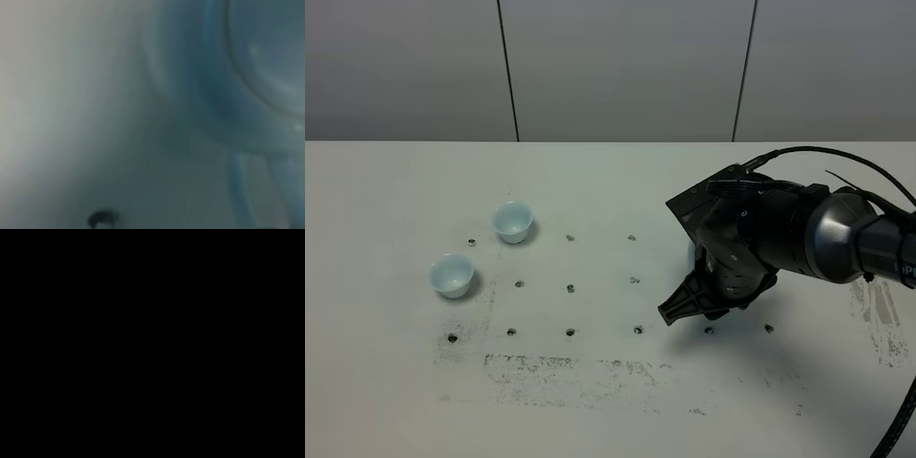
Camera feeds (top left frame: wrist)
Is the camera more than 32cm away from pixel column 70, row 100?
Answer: No
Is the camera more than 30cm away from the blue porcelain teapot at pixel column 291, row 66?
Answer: No
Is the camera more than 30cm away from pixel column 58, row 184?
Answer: No
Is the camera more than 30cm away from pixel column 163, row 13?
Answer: No
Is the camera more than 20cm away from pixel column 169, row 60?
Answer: No
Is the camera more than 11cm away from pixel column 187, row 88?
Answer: Yes
